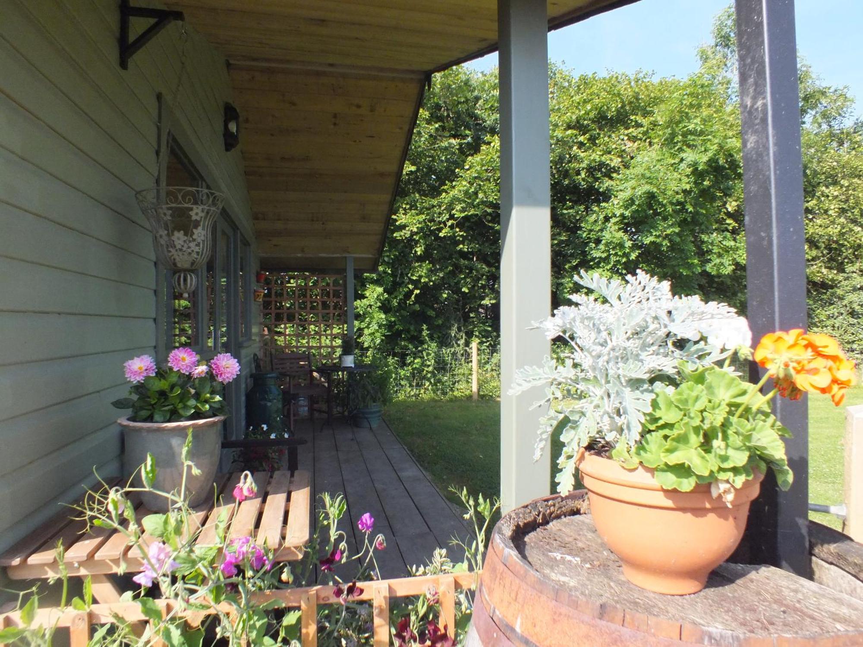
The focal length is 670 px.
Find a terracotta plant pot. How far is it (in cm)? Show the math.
Pixel: (663, 525)
Edge pixels: (582, 482), (731, 553)
Apparent size = √((731 - 582)² + (553 - 482)²) = 165 px
Physical size ≈ 24.4 cm
Depth = focal length × physical size / apparent size = 670 × 24.4 / 165 = 99.1 cm
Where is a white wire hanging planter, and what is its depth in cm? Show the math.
Pixel: (181, 215)
Edge pixels: (184, 24), (184, 293)
Apparent size = 293 - 24 = 269 px
Physical size ≈ 74.2 cm
Depth = focal length × physical size / apparent size = 670 × 74.2 / 269 = 184.8 cm
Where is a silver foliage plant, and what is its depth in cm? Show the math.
Pixel: (621, 359)
Edge pixels: (535, 453), (700, 299)
Apparent size = √((700 - 535)² + (453 - 299)²) = 226 px
Physical size ≈ 37.9 cm
Depth = focal length × physical size / apparent size = 670 × 37.9 / 226 = 112.4 cm
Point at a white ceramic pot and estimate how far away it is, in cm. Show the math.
Pixel: (172, 456)
Edge pixels: (123, 452), (218, 460)
Apparent size = √((218 - 123)² + (460 - 452)²) = 95 px
Physical size ≈ 20.1 cm
Depth = focal length × physical size / apparent size = 670 × 20.1 / 95 = 141.8 cm
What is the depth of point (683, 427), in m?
0.977
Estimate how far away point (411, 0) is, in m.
2.190
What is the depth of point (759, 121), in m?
1.191
